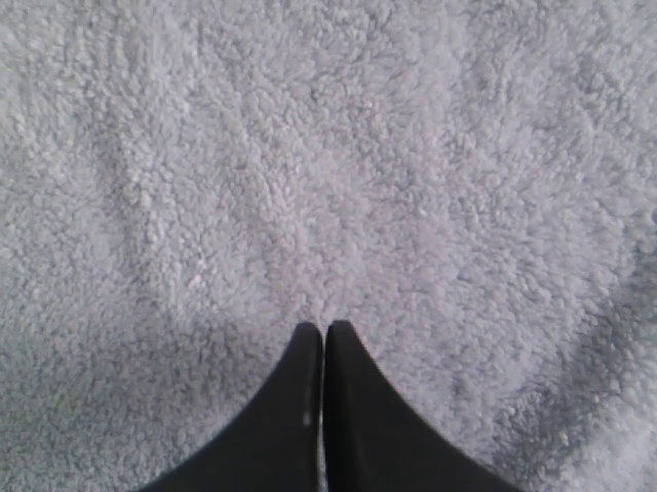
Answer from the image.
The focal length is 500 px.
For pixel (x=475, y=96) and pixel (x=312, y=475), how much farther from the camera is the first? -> 2.6 in
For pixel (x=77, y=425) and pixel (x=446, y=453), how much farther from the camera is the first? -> 3.0 in
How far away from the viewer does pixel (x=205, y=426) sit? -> 5.5 in
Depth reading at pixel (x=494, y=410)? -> 5.2 in
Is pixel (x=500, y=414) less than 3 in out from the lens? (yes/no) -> no
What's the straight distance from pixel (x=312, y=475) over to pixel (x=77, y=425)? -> 4.3 in
